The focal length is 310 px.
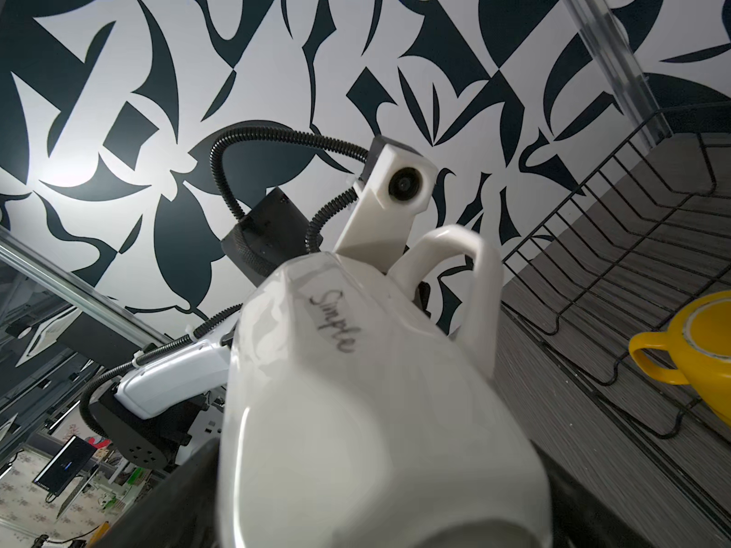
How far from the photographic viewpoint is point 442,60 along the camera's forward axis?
0.523m

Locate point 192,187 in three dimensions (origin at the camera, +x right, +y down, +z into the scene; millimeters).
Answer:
(-324, -151, 585)

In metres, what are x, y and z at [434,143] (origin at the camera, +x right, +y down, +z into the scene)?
(0.128, -0.226, 0.569)

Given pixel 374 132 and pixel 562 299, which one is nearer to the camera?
pixel 562 299

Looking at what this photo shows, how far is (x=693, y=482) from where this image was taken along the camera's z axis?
262mm

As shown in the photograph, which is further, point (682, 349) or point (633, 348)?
point (633, 348)

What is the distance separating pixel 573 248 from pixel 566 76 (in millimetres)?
285

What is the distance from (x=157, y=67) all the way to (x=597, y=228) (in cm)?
77.1

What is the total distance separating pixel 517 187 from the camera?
605 millimetres

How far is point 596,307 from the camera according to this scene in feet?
1.404

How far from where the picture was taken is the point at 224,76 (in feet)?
1.723

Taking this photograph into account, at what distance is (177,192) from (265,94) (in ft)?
0.783

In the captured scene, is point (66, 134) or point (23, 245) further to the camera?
point (23, 245)

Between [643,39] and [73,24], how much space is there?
90.7 centimetres

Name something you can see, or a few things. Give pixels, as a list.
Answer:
- cream faceted cup (368,403)

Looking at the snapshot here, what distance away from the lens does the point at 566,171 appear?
59.6 cm

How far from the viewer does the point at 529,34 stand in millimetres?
514

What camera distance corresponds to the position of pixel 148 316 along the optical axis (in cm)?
67.9
